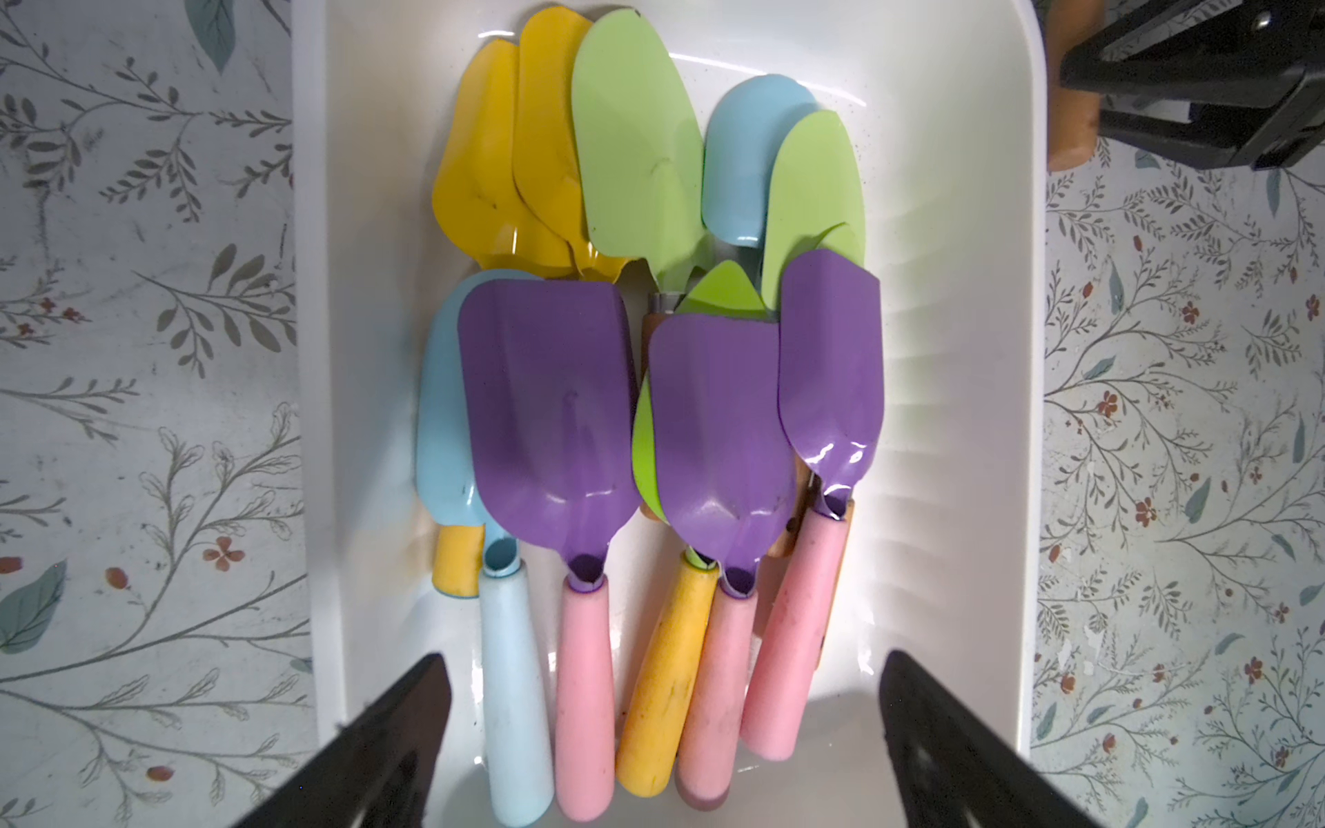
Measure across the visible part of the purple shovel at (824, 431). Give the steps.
Actual span ~ 18.9 cm
Edge pixels: (797, 734), (841, 256)
Apparent span = sqrt((841 - 797)**2 + (734 - 256)**2) = 480 px
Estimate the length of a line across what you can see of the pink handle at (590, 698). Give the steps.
Actual span ~ 2.2 cm
Edge pixels: (557, 698), (614, 698)
Apparent span = 614 - 557 = 57 px
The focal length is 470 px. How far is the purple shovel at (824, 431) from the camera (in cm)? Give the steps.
Distance = focal length * actual span / apparent span = 470 * 18.9 / 480 = 18.5 cm
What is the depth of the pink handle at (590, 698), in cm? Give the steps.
Distance = focal length * actual span / apparent span = 470 * 2.2 / 57 = 18.1 cm
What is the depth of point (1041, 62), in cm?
17.3
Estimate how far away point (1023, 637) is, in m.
0.183
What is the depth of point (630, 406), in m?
0.171
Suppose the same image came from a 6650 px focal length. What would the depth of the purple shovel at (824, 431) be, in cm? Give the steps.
Distance = focal length * actual span / apparent span = 6650 * 18.9 / 480 = 261.8 cm
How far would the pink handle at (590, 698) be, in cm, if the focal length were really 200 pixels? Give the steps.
Distance = focal length * actual span / apparent span = 200 * 2.2 / 57 = 7.7 cm
